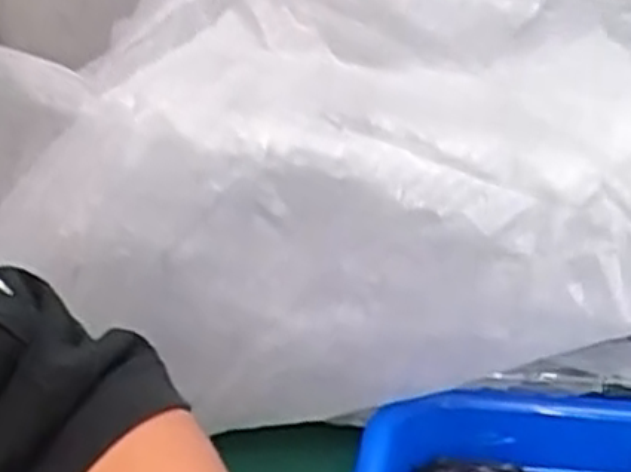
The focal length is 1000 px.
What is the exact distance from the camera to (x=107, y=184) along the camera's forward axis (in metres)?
0.374

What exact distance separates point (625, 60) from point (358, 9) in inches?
4.15

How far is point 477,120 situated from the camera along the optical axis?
36.2cm

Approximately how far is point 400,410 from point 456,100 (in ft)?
0.390

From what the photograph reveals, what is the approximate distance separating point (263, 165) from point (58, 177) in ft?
0.245

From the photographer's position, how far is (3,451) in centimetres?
27.8

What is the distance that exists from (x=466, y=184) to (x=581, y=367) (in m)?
0.092

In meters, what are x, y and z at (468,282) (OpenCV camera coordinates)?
(0.055, 0.017, 0.355)

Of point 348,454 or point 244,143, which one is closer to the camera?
point 244,143

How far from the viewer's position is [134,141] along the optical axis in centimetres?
37.2

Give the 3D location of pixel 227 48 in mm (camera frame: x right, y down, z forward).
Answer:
(-32, -70, 391)

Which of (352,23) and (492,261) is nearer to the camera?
(492,261)

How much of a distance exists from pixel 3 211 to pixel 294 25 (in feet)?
0.430

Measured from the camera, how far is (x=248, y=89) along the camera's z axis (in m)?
0.382

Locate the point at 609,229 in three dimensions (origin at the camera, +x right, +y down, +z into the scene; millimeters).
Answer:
(102, -3, 340)

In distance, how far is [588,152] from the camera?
13.97 inches

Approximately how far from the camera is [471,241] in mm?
352

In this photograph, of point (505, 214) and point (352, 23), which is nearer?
point (505, 214)

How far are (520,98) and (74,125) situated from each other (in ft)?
0.527

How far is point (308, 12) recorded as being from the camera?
388 millimetres

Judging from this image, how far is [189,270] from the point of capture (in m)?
0.371
